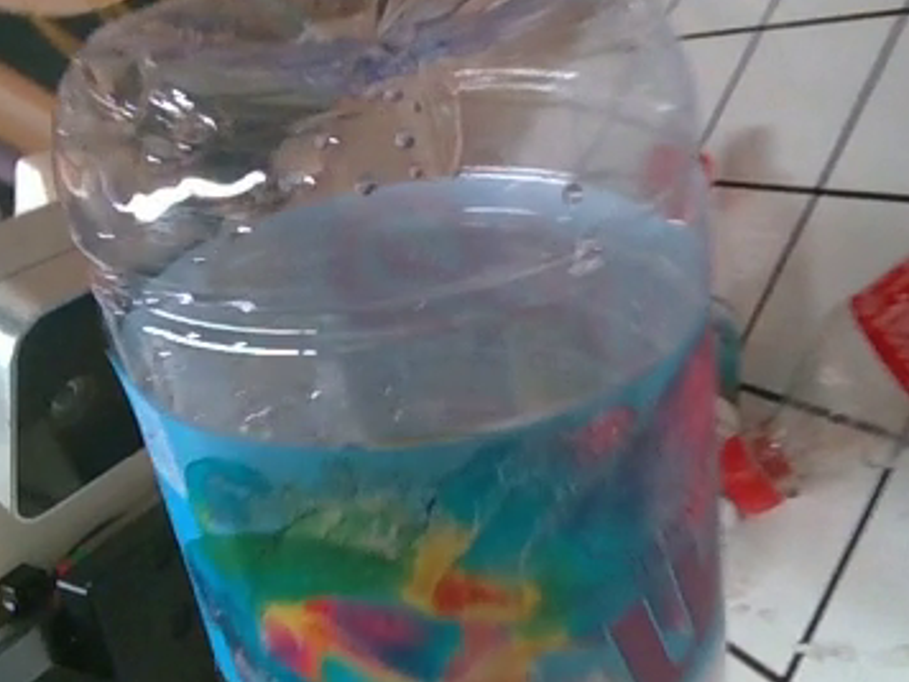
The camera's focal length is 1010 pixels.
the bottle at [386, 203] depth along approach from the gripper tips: 0.03 metres
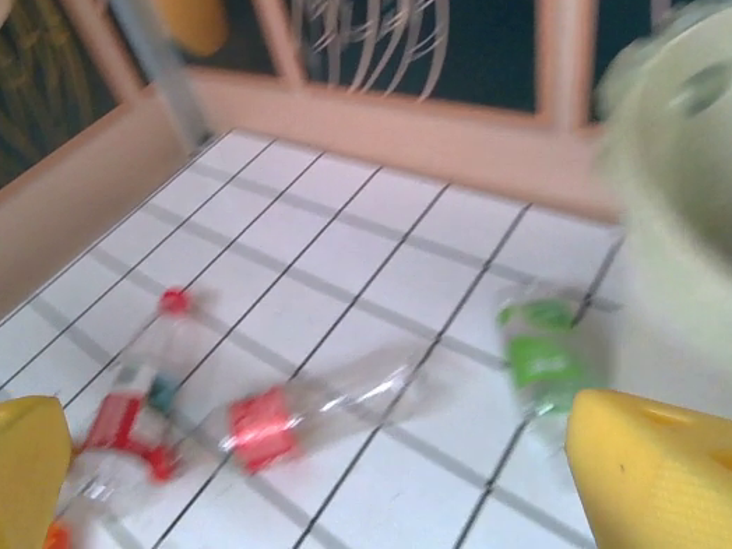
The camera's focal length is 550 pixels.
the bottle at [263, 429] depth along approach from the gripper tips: 0.25 metres
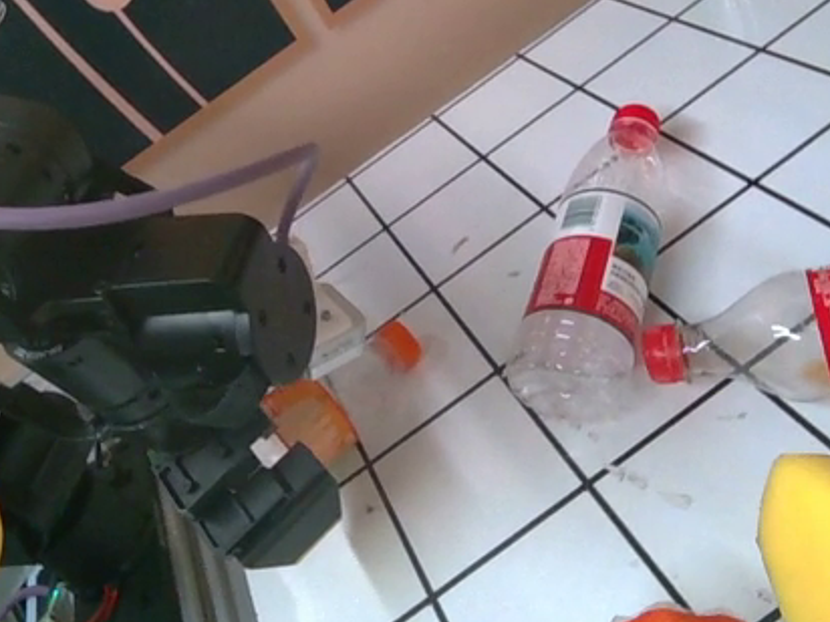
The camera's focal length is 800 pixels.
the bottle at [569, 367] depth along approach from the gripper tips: 0.27 metres
